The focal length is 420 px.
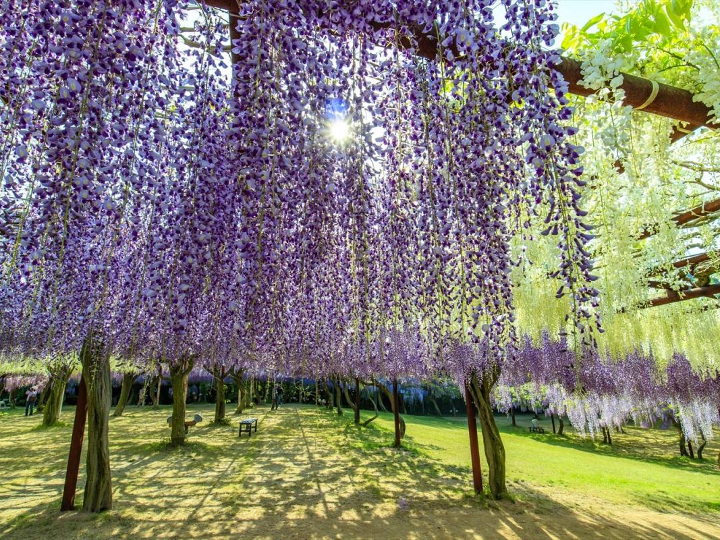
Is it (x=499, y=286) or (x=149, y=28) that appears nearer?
(x=149, y=28)

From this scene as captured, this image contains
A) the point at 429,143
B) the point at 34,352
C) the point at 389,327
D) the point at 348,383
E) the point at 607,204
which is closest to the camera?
the point at 429,143

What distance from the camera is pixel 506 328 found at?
22.3 feet

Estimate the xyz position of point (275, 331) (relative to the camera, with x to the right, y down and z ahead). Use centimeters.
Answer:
(-90, 66, 449)

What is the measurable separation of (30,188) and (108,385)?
528cm

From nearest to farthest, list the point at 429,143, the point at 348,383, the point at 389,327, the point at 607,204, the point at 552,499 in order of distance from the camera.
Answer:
the point at 429,143 → the point at 607,204 → the point at 389,327 → the point at 552,499 → the point at 348,383

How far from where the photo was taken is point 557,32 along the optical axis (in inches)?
96.6

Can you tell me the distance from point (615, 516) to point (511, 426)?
67.6 ft

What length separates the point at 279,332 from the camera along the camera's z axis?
16.1ft

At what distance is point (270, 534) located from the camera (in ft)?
19.7

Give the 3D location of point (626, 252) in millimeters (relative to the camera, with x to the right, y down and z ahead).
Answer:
(3623, -242, 5608)

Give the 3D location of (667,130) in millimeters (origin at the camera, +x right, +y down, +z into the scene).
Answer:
(2860, -1296, 3836)

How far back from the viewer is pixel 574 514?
290 inches

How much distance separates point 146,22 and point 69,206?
4.49 feet

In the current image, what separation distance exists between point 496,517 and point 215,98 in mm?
7529

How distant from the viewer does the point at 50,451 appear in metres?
11.9

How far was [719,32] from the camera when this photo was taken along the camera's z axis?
321cm

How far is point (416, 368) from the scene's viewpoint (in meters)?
14.2

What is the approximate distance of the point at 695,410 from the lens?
14170 mm

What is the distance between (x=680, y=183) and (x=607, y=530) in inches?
211

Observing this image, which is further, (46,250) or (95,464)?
(95,464)

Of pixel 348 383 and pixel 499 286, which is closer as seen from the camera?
pixel 499 286

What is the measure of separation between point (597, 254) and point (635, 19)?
423 centimetres
